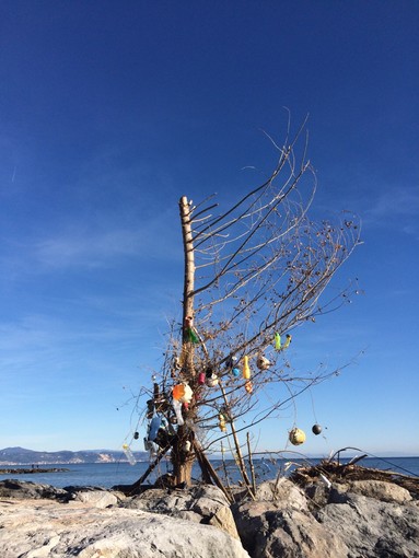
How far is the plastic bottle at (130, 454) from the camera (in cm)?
694.9
